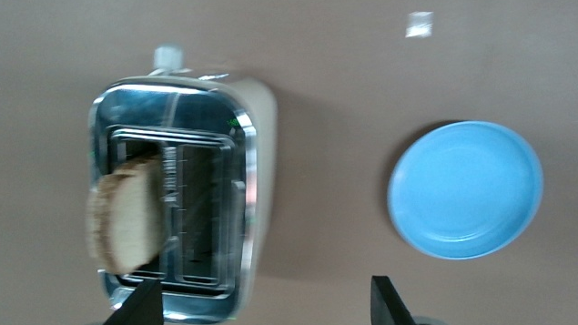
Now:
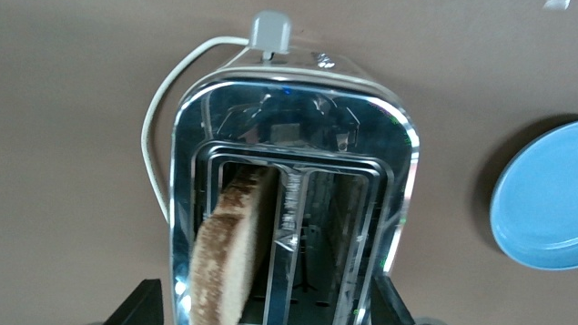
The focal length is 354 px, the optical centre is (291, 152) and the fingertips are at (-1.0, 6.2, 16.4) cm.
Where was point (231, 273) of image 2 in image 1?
[120, 211]
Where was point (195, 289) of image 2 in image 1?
[93, 219]
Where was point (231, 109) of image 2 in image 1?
[124, 103]
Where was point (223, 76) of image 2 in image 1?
[119, 81]
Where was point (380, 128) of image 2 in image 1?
[220, 114]
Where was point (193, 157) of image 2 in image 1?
[104, 137]
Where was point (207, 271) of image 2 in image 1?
[100, 206]
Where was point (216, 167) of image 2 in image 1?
[120, 144]
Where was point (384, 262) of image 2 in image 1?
[244, 215]
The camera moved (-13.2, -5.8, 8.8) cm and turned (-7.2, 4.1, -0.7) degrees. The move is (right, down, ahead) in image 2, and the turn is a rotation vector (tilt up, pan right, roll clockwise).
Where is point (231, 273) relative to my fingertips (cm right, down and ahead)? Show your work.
Match in image 1: (120, 211)
Lens distortion: small
With the camera's turn undone = (120, 211) rotated by (7.2, -4.1, 0.7) degrees = (90, 165)
Parallax in x = 90 - 231 = -141 px
Pixels from centre = 90 - 291 = -201 px
Depth = (focal length × move right - pixels from centre × move ahead) / parallax = (354 × (-13.2) - (-201) × 8.8) / (-141) = (-4672.8 - (-1768.8)) / (-141) = -2904 / (-141) = 20.6 cm
Right of the camera = (x - centre x) × depth / focal length = (231 - 291) × 20.6 / 354 = -3.5 cm
Down from the camera = (y - centre y) × depth / focal length = (273 - 152) × 20.6 / 354 = 7.0 cm
From the fingertips = (right, down, depth) - fingertips = (-3.5, 7.0, 20.6) - (-1.0, 6.2, 16.4) = (-2.5, 0.8, 4.2) cm
Between the fingers? no
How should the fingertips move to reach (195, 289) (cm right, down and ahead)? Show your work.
Match in image 1: (93, 219)
Lens distortion: small
With the camera's turn undone = (93, 219) rotated by (7.2, -4.1, 0.7) degrees = (61, 173)
Parallax in x = 61 - 195 = -134 px
Pixels from centre = 61 - 291 = -230 px
Depth = (focal length × move right - pixels from centre × move ahead) / parallax = (354 × (-13.2) - (-230) × 8.8) / (-134) = (-4672.8 - (-2024)) / (-134) = -2648.8 / (-134) = 19.8 cm
Right of the camera = (x - centre x) × depth / focal length = (195 - 291) × 19.8 / 354 = -5.4 cm
Down from the camera = (y - centre y) × depth / focal length = (289 - 152) × 19.8 / 354 = 7.7 cm
From the fingertips = (right, down, depth) - fingertips = (-5.4, 7.7, 19.8) - (-1.0, 6.2, 16.4) = (-4.4, 1.5, 3.4) cm
Between the fingers? no
